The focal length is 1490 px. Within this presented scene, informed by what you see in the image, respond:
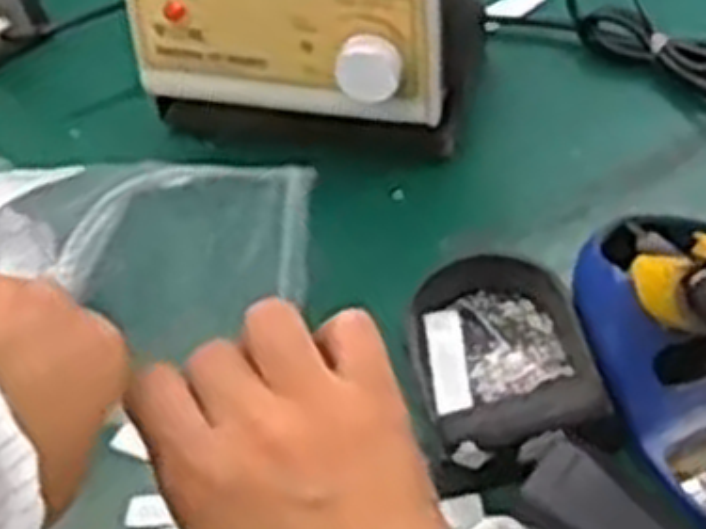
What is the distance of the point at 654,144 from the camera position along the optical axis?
721 millimetres

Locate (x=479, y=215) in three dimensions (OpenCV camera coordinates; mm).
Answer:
(62, -24, 723)

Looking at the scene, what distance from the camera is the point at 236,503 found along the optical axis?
49.4 centimetres

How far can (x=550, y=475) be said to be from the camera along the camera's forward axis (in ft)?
1.600

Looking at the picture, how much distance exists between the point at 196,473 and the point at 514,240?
0.858 feet

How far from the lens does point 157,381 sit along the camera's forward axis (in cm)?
52.5

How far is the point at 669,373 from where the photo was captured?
1.946 feet

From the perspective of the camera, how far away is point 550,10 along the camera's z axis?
768mm

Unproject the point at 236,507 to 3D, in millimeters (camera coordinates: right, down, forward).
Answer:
(-36, 77, 494)

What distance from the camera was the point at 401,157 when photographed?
0.726 meters

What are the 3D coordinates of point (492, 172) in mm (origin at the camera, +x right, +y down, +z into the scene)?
(69, -45, 731)

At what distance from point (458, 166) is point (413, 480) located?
25.8 cm

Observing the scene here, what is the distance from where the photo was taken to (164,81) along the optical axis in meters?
0.706

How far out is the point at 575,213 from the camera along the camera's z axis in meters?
0.706
